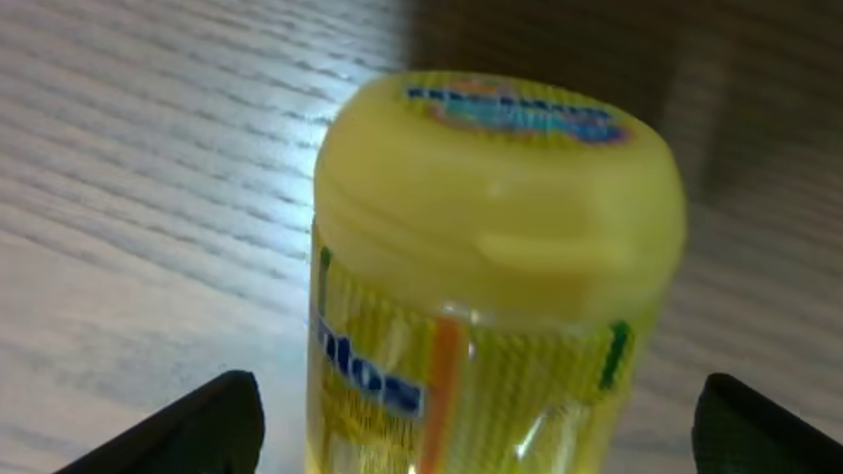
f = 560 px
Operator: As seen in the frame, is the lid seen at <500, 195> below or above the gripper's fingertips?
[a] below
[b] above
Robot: b
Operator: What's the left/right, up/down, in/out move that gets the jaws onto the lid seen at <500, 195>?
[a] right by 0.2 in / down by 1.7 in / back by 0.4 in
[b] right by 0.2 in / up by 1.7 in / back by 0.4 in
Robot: b
